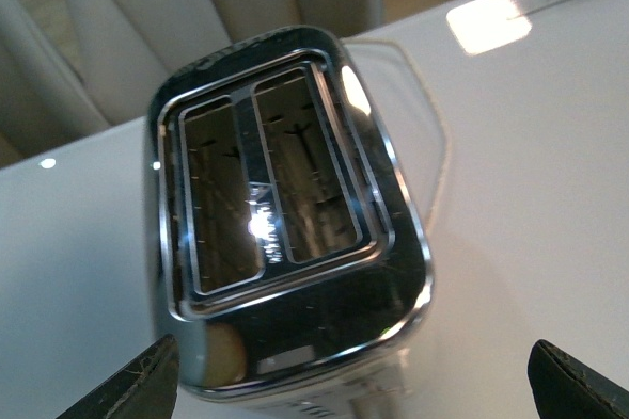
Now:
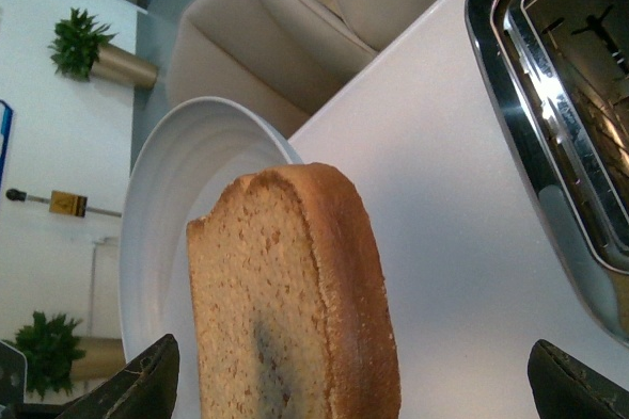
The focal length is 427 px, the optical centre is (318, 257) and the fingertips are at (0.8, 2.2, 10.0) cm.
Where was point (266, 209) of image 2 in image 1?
out of view
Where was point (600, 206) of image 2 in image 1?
[186, 271]
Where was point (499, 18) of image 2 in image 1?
[168, 121]
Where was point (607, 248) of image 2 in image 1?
[182, 303]
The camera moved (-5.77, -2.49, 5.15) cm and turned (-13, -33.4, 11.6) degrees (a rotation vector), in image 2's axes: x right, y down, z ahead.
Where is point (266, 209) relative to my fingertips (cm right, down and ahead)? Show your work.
Same point in image 1: out of view, so can't triangulate
Estimated depth ≈ 12.8 cm
Right of the camera = (x - centre x) · depth / focal length = (266 - 318) · 12.8 / 427 = -1.6 cm
Down from the camera = (y - centre y) · depth / focal length = (209 - 257) · 12.8 / 427 = -1.4 cm
Offset = (right, down, depth) - fingertips = (-1.6, -1.4, 12.8) - (0.8, 2.2, 10.0) = (-2.4, -3.6, 2.8) cm
Would the fingertips close on that exact spot? no
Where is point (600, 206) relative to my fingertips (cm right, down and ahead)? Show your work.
Same point in image 1: (186, 271)
Lens distortion: small
Without the rotation = (186, 271) rotated by (13, 33.4, -11.6) degrees = (437, 172)
Shift in x = 437 - 600 = -163 px
Pixels from centre = 437 - 318 = 119 px
Depth = (focal length · move right - pixels from centre · move ahead) / shift = (427 · (-5.77) - 119 · 5.15) / (-163) = (-2463.79 - 612.85) / (-163) = -3076.64 / (-163) = 18.9 cm
Right of the camera ≈ 12.7 cm
Down from the camera ≈ -2.3 cm
Offset = (right, down, depth) - fingertips = (12.7, -2.3, 18.9) - (0.8, 2.2, 10.0) = (11.9, -4.5, 8.9) cm
Would the fingertips close on that exact spot? no
